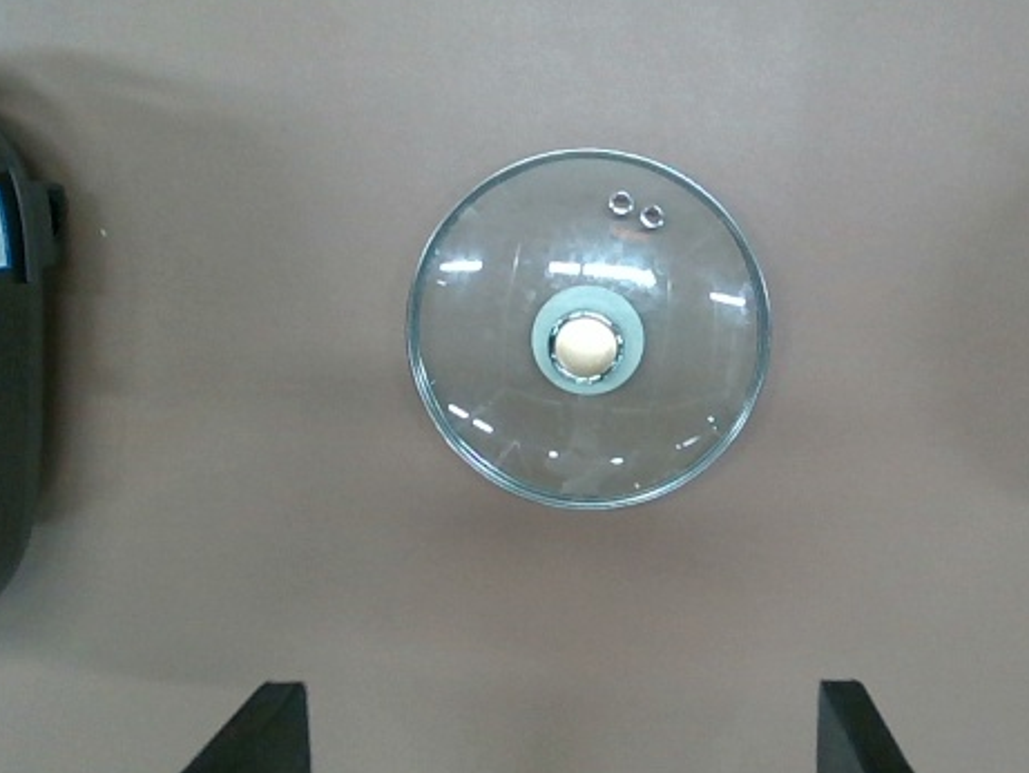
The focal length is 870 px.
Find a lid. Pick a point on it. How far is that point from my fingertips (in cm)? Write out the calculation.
Where the fingertips would meet: at (566, 701), depth ~ 16.4 cm
Lid: at (590, 333), depth ~ 56.1 cm
Forward = object depth - fingertip depth = 56.1 - 16.4 = 39.7 cm
Right of the fingertips ~ -0.9 cm
Down from the fingertips ~ -8.8 cm
Total distance = sqrt(forward**2 + right**2 + down**2) = sqrt(39.7**2 + (-0.9)**2 + (-8.8)**2) = 40.7 cm
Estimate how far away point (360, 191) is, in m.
0.558
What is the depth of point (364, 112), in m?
0.549
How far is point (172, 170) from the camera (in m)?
0.555
